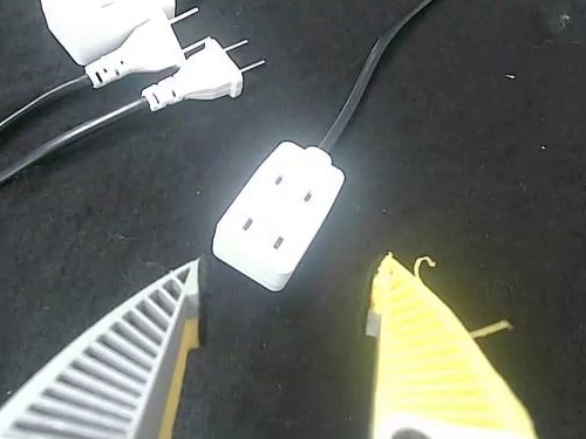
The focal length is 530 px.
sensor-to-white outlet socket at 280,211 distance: 18.0 cm
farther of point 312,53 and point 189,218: Point 312,53
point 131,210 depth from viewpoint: 19.3 cm
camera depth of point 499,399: 8.7 cm
